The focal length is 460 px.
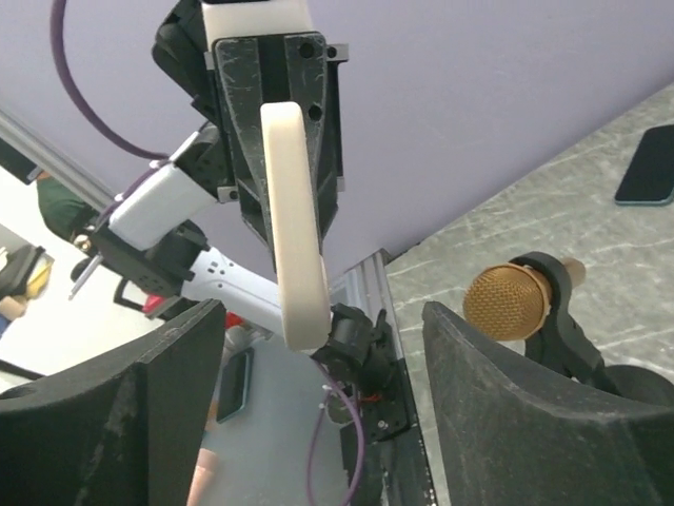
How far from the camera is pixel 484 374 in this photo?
0.281ft

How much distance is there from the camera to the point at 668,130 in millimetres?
648

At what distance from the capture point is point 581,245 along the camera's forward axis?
0.628 meters

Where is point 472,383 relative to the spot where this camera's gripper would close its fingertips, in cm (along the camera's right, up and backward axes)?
(3.2, -0.8, 5.9)

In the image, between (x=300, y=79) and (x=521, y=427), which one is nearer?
(x=521, y=427)

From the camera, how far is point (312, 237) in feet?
0.411

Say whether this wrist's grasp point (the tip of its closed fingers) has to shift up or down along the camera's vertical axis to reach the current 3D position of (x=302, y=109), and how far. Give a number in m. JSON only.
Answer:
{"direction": "up", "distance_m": 0.093}

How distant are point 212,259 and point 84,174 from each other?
1.178 ft

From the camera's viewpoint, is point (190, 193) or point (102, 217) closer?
point (190, 193)

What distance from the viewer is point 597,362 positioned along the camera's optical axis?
329 millimetres

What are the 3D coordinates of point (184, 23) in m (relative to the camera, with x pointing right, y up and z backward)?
(-0.100, 0.150, -0.297)

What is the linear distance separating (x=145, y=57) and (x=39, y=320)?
2.456 m

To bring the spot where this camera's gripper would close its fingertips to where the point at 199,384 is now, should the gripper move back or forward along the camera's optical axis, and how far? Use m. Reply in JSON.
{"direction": "back", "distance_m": 0.026}

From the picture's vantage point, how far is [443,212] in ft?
2.871

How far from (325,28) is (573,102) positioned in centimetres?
43.2

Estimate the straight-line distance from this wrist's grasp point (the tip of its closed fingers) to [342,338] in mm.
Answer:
473

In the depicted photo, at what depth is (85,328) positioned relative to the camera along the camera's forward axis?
271.3 centimetres

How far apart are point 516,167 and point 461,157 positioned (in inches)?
4.17

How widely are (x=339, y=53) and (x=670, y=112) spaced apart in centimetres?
66.0

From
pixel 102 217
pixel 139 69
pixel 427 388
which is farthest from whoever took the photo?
pixel 139 69

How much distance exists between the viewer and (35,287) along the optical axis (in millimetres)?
2716

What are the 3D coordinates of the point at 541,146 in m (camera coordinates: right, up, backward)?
(0.363, 0.189, -0.804)

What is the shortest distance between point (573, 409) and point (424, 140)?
767 millimetres

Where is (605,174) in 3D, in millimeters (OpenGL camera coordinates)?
(404, 118, -682)

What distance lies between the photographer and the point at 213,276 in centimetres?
57.9

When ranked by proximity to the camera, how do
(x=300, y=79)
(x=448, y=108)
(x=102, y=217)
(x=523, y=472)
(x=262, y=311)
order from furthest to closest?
(x=448, y=108) → (x=262, y=311) → (x=102, y=217) → (x=300, y=79) → (x=523, y=472)

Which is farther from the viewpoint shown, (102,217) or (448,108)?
(448,108)
